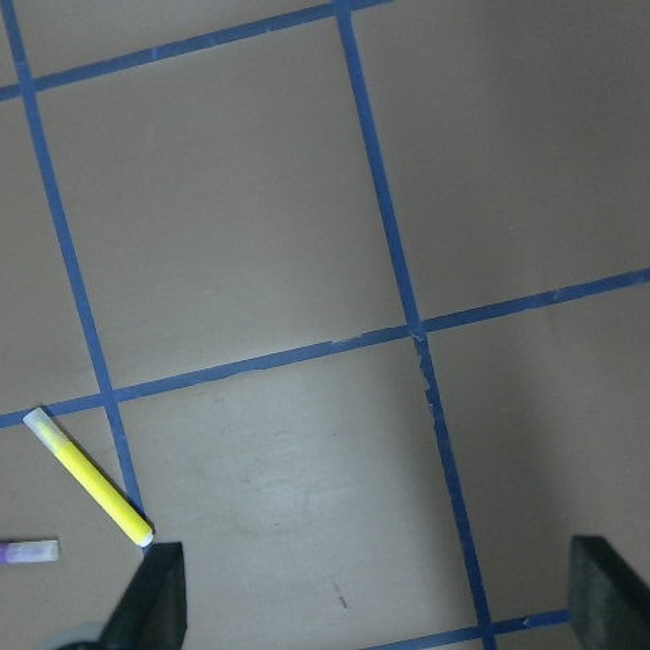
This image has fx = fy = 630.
(1) Where's the purple pen relative to the claw, left or right?
Solution: Left
(2) Going 70 cm along the direction the fingers point: short of the purple pen still?
Solution: No
